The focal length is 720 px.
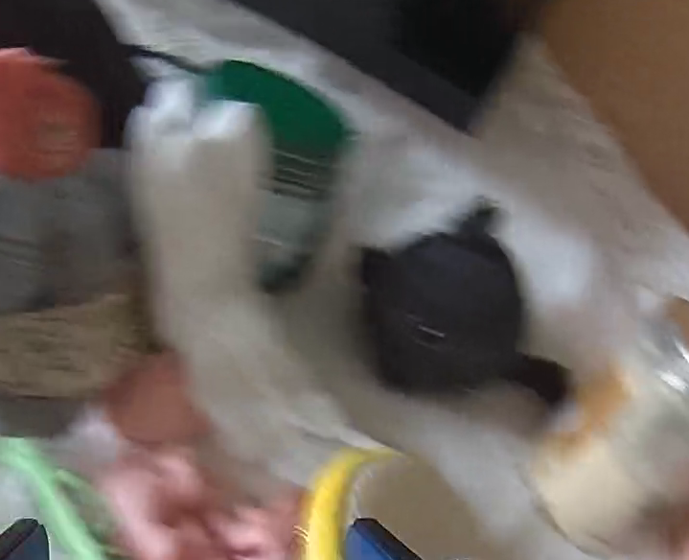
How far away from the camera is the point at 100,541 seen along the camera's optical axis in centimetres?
17.9

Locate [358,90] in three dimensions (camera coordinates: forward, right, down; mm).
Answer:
(389, 10, -105)

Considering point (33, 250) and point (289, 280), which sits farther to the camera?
point (289, 280)

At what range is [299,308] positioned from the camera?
312 millimetres

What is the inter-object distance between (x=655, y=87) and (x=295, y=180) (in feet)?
1.10

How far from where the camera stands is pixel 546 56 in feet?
1.53

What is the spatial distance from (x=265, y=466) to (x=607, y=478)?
0.15 m

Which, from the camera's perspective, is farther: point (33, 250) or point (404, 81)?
point (404, 81)

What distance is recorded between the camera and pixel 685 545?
0.33m

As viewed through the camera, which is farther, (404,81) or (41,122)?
(404,81)

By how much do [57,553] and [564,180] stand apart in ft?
1.22

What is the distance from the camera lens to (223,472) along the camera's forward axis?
0.22 m

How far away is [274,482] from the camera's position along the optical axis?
0.22m

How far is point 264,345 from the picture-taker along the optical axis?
23.9 centimetres

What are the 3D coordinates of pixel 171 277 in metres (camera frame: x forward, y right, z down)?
(0.225, -0.055, -0.001)

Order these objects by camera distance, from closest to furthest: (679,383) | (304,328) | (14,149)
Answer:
(14,149)
(679,383)
(304,328)

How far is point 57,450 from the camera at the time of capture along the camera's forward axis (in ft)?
0.64

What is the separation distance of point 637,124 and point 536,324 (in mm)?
190

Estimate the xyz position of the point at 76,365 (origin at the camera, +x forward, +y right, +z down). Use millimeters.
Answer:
(196, -77, 24)

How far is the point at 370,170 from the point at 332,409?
169 millimetres

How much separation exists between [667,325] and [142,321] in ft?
0.68

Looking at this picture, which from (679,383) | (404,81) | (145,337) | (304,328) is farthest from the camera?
(404,81)

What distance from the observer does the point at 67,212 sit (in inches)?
7.91
